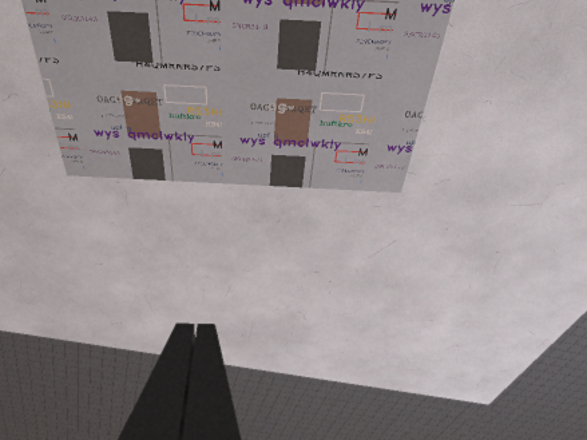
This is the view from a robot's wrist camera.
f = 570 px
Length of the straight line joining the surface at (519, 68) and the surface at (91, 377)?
About 69.4 inches.

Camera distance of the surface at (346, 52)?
About 11.5 inches.

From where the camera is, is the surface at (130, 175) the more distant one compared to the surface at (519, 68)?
Yes.

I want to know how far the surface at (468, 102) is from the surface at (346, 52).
About 2.9 inches.

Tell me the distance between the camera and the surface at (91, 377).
About 70.3 inches.

